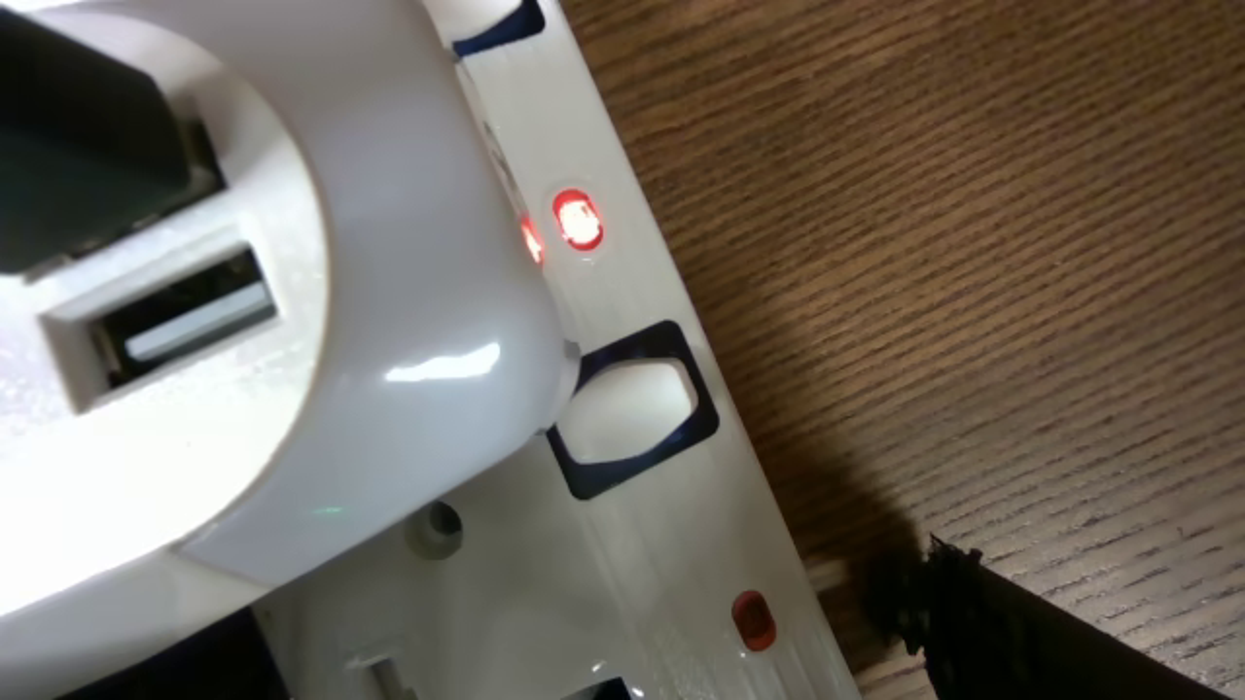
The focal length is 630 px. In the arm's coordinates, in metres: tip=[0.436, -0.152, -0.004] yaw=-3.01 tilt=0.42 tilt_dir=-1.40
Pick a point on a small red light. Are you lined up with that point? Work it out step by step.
Small red light: at (576, 214)
Going straight down, the gripper lands at: (615, 579)
Error right in the image: about -0.004 m
Error up in the image: about 0.051 m
Image right, in the arm's axes = (cos(yaw), sin(yaw)) = (cos(-3.01), sin(-3.01)) = (-0.991, -0.131)
Image up, in the arm's axes = (-sin(yaw), cos(yaw)) = (0.131, -0.991)
Move = error right * image right + error up * image up = -0.004 * (-0.991, -0.131) + 0.051 * (0.131, -0.991) = (0.011, -0.050) m
Target = tip + move = (0.436, -0.152) + (0.011, -0.050) = (0.447, -0.202) m
Length of the move = sqrt(0.011^2 + (-0.050)^2) = 0.051 m
Lined up (within 0.02 m)? 0.051 >= 0.02, so no
